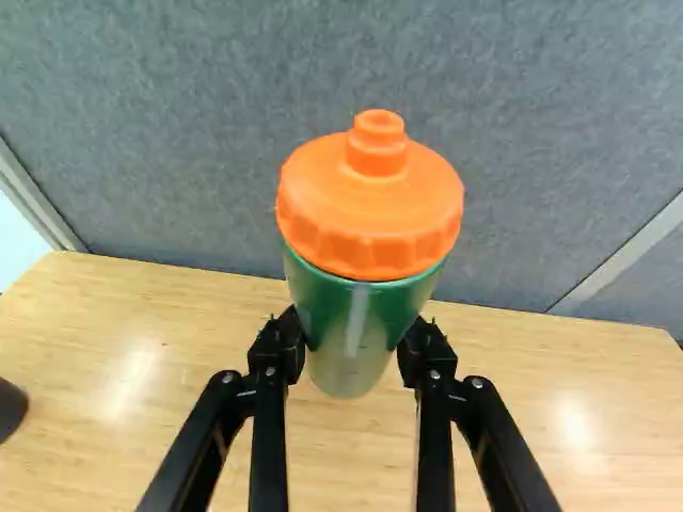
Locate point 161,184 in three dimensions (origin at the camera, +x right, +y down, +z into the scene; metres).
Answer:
(-0.246, -0.107, 0.328)

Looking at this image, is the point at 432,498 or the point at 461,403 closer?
the point at 432,498

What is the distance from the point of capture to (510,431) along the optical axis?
0.325ft

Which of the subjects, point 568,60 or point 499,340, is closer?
point 568,60

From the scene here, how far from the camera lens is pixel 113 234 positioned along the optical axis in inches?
15.64

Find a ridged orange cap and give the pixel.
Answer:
[368,204]

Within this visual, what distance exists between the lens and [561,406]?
31.9cm

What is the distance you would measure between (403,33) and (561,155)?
203 millimetres

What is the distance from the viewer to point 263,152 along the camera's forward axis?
0.288 metres

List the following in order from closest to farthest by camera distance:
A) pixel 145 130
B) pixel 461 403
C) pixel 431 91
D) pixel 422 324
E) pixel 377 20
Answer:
pixel 461 403 < pixel 422 324 < pixel 377 20 < pixel 431 91 < pixel 145 130

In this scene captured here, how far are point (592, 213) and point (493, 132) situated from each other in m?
0.181

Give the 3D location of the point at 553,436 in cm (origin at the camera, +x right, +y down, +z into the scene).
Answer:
(23.9, 20.2, 29.4)

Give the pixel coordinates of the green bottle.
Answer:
(356,309)

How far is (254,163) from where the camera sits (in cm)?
29.9

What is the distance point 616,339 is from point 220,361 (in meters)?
0.596

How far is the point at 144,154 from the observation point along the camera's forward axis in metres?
0.299

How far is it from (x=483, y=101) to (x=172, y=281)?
463 mm

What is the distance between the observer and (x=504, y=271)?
0.396 metres

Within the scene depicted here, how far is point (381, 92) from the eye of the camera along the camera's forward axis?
0.238 metres
